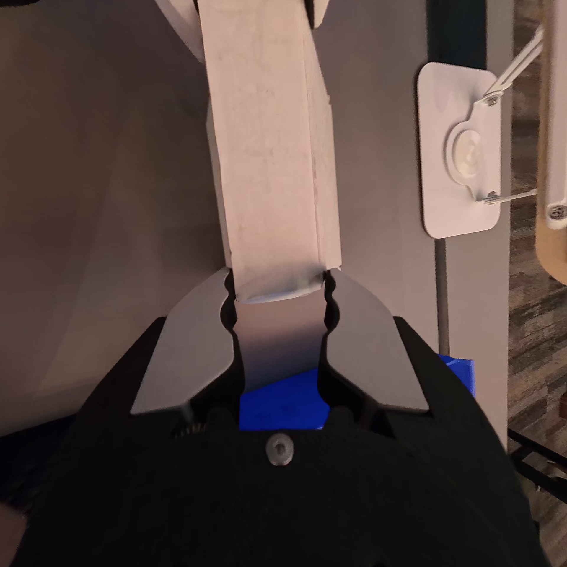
### Is pixel 500,385 or is pixel 519,249 the farther one from the camera? Answer in a sentence.
It's pixel 519,249.

### In terms of depth, which comes first from the camera: pixel 281,374 or pixel 274,23? Answer in a sentence.
Pixel 274,23 is closer to the camera.

### Work out how far pixel 500,385 is from pixel 274,23. Answer in m. Round it. Tell me briefly.
Straight line: 0.61 meters.

### From this vantage point, how far off is pixel 498,42 (m)? Round it. Answer in a sentence.
Its depth is about 0.35 meters.

